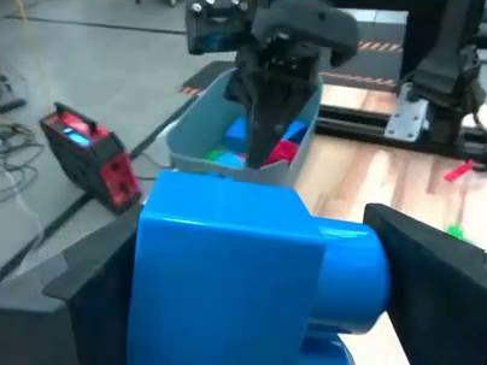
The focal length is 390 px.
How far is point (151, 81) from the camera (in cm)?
296.8
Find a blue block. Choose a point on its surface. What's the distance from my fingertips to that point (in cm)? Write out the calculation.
Where the fingertips would meet: pixel (261, 220), depth ≈ 11.0 cm
Blue block: pixel (230, 246), depth ≈ 7.8 cm
Forward = object depth − fingertip depth = 7.8 − 11.0 = -3.2 cm
Right of the fingertips ≈ -0.9 cm
Down from the fingertips ≈ 0.0 cm
Distance = √(forward² + right² + down²) = √((-3.2)² + (-0.9)² + 0.0²) = 3.3 cm
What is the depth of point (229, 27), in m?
0.308
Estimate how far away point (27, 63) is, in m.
3.578
